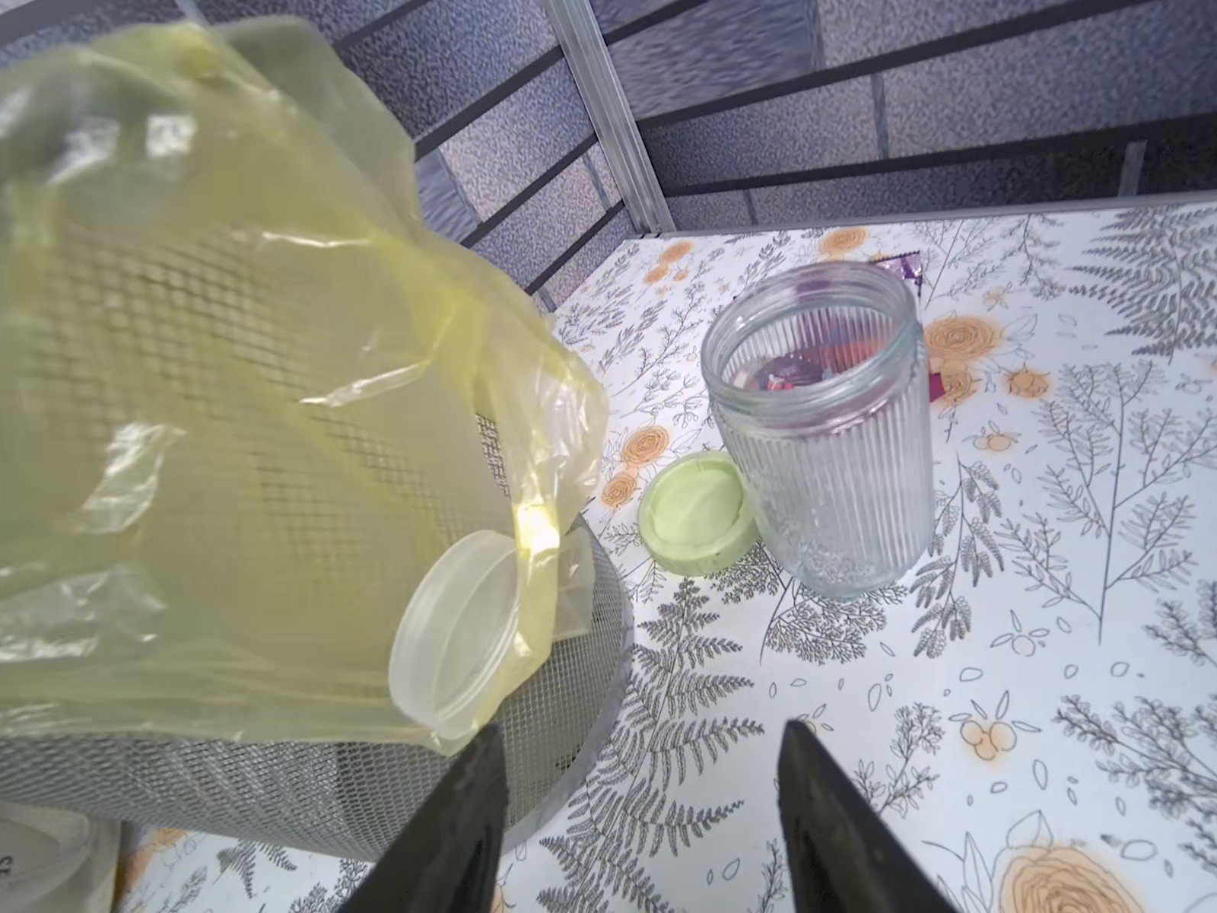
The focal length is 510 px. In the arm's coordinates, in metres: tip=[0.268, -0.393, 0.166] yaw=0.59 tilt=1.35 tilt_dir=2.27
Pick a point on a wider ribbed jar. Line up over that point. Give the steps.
Wider ribbed jar: pixel (812, 350)
Spot straight below the gripper: (809, 911)
Error right in the picture ~ 0.063 m
Error up in the picture ~ 0.148 m
Picture right, in the arm's axes = (cos(yaw), sin(yaw)) = (cos(0.59), sin(0.59)) = (0.831, 0.556)
Picture up, in the arm's axes = (-sin(yaw), cos(yaw)) = (-0.556, 0.831)
Move = error right * picture right + error up * picture up = 0.063 * (0.831, 0.556) + 0.148 * (-0.556, 0.831) = (-0.030, 0.158) m
Target = tip + move = (0.268, -0.393) + (-0.030, 0.158) = (0.238, -0.235) m
Length of the move = sqrt((-0.030)**2 + 0.158**2) = 0.161 m
Lined up before moving (within 0.02 m)? 0.161 >= 0.02, so no
